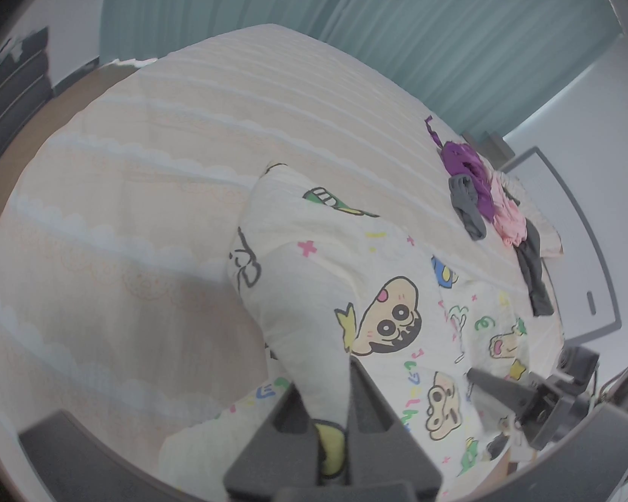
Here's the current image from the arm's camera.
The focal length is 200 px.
Operator: Tell me whether pixel (201, 103) is closer to the camera than pixel (173, 293). Write 1 for yes and 0 for no.
Robot: 0
Operator: Tell me whether pixel (183, 405) is closer to the camera than pixel (461, 321). Write 1 for yes and 0 for no.
Robot: 1
Operator: Tell me whether pixel (349, 180) is closer to the camera than pixel (389, 331). Write 1 for yes and 0 for no.
Robot: 0
Operator: Quick one: depth of pixel (187, 387)? Report lengths in cm.
Robot: 7.7 cm
